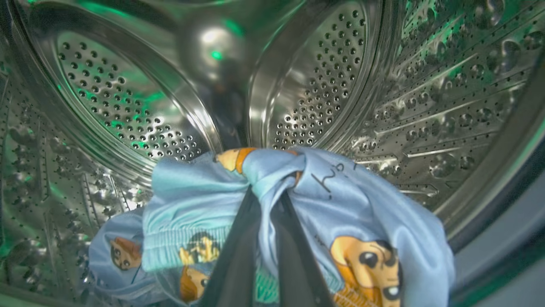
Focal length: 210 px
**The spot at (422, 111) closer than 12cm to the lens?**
No

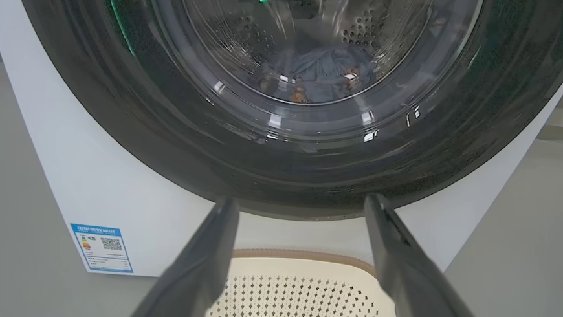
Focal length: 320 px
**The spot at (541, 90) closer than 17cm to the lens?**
No

